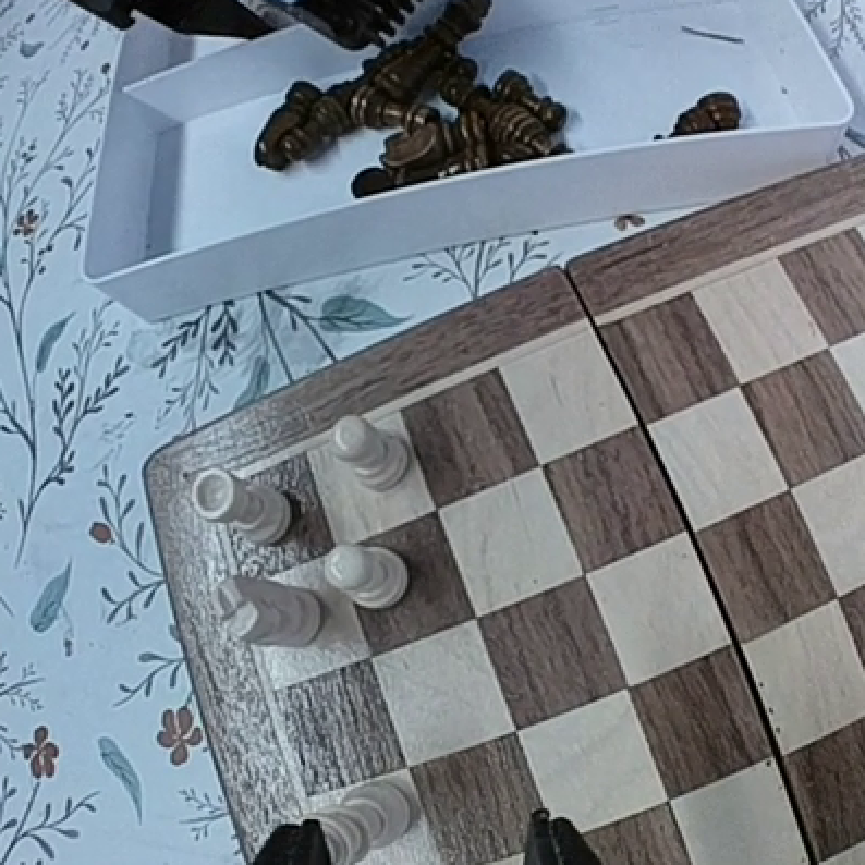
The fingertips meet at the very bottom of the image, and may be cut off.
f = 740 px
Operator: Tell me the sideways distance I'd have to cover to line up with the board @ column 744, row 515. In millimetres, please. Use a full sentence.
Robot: Measured sideways from the fingers, the position of the board @ column 744, row 515 is 83 millimetres to the right.
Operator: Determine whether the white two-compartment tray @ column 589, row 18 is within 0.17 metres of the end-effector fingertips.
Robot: no
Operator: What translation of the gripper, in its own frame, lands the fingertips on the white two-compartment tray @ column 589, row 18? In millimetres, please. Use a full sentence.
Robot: In the end effector's own frame, reaching the white two-compartment tray @ column 589, row 18 takes a move of 71 millimetres to the right, 143 millimetres up and 243 millimetres forward.
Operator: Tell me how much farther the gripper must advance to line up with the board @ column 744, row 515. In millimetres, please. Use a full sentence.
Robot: In the pointing direction, the distance still to close between the jaws and the board @ column 744, row 515 is 91 millimetres.
